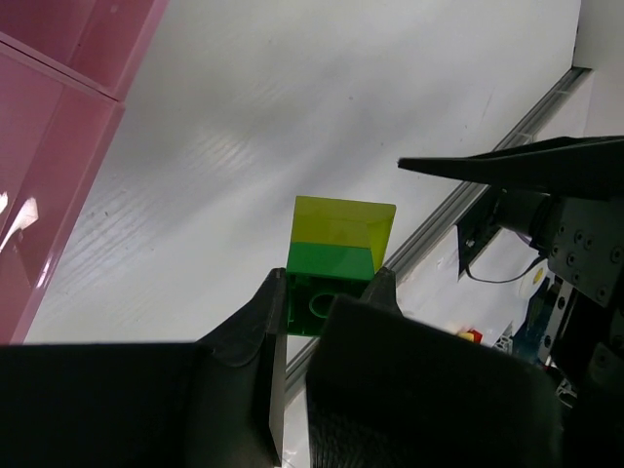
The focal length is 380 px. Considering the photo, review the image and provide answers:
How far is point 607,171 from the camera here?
117mm

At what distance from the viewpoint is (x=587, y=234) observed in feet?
0.517

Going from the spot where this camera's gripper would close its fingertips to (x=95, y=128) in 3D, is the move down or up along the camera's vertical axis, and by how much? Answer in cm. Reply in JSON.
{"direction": "up", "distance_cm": 5.7}

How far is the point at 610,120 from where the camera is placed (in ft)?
2.119

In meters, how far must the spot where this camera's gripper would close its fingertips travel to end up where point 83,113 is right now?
0.108

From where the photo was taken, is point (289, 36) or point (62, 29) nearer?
point (62, 29)

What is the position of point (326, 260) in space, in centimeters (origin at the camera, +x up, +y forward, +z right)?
(-0.8, 14.0, 0.5)

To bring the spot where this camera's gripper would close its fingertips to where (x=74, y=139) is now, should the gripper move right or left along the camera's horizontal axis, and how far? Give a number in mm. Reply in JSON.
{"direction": "left", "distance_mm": 88}

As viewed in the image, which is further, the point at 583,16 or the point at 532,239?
the point at 583,16

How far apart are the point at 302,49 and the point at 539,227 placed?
398mm

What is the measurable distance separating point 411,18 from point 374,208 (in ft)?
0.733

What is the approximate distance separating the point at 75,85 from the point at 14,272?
8.6 centimetres

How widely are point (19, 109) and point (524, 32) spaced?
0.497 meters

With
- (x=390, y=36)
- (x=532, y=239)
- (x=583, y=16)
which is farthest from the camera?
(x=583, y=16)

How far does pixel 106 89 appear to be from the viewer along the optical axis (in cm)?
13.4

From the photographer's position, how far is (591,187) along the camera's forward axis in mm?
121

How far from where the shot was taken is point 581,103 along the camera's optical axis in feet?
2.056

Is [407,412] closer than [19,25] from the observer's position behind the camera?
Yes

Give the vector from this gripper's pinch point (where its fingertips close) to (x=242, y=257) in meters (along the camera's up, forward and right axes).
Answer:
(0.001, 0.146, -0.048)

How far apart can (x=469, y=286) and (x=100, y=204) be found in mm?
564

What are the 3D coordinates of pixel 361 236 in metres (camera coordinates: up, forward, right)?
(0.000, 0.156, 0.020)

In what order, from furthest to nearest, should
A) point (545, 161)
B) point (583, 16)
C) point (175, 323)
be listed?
point (583, 16), point (175, 323), point (545, 161)

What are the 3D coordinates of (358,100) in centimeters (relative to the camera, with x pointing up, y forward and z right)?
(11.2, 31.2, 3.8)

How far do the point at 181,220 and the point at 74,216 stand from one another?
0.368ft

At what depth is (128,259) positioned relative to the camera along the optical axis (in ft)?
0.774

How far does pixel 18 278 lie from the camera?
6.05 inches

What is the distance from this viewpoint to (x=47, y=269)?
138mm
